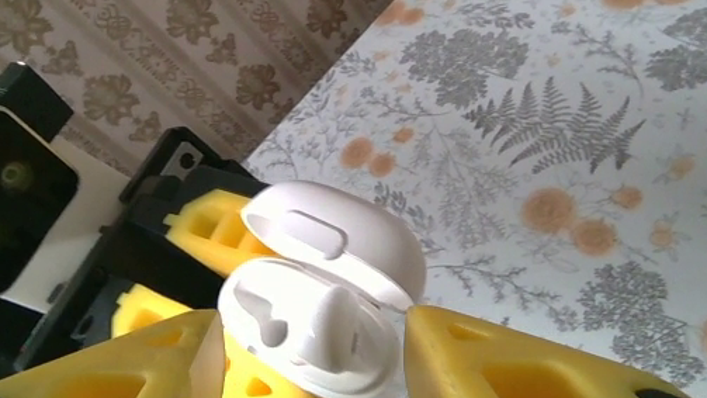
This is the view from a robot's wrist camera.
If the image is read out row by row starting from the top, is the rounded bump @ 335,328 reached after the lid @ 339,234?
yes
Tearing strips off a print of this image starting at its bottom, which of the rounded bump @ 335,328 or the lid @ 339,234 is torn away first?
the rounded bump
